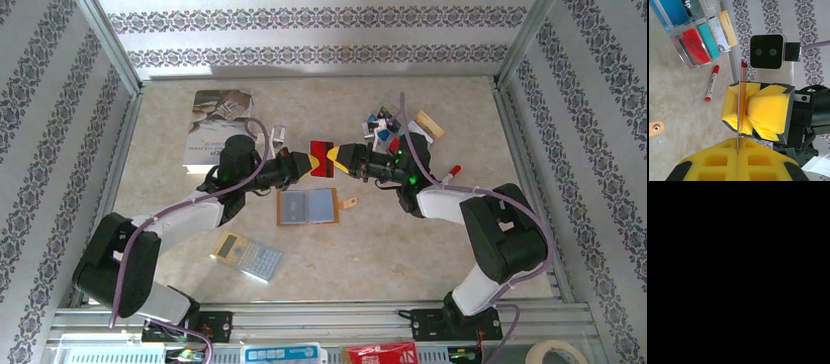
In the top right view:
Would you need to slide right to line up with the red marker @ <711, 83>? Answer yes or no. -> no
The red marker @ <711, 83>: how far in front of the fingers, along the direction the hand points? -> 13.8 inches
